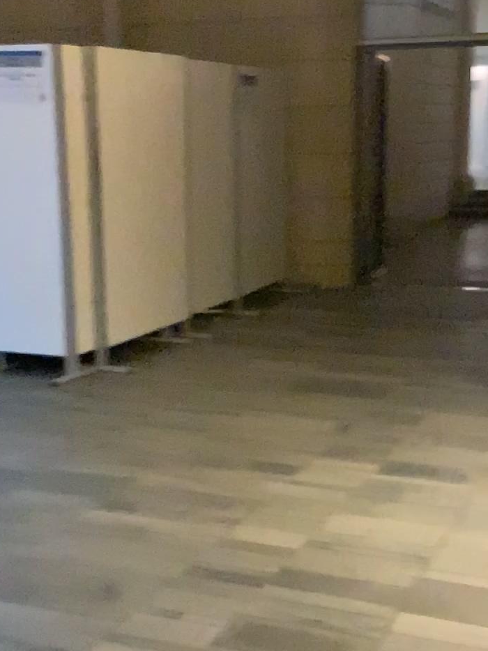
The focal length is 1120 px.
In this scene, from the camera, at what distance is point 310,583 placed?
3.63 meters

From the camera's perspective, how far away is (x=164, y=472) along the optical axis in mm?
4738

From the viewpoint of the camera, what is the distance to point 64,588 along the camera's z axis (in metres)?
3.58

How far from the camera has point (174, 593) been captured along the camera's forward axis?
11.6ft
